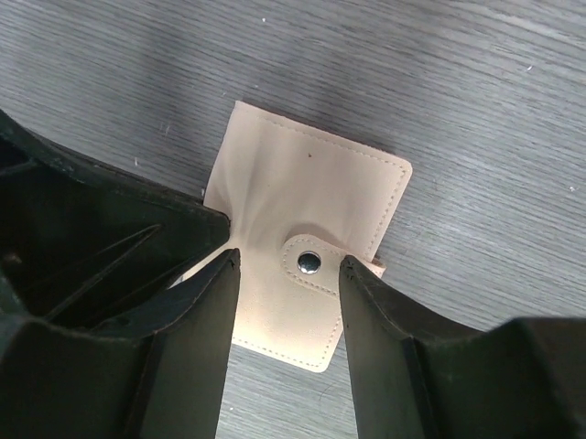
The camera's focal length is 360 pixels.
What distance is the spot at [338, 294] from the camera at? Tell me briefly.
In this image, the depth of the spot at [338, 294] is roughly 15.3 cm.

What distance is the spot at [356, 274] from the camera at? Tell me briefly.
In this image, the depth of the spot at [356, 274] is roughly 11.6 cm.

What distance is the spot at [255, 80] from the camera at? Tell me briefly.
In this image, the depth of the spot at [255, 80] is roughly 15.1 cm.

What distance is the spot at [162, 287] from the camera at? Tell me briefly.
In this image, the depth of the spot at [162, 287] is roughly 13.3 cm.

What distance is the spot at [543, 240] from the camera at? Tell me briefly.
In this image, the depth of the spot at [543, 240] is roughly 15.5 cm.

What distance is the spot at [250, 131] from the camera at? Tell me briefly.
In this image, the depth of the spot at [250, 131] is roughly 14.9 cm.

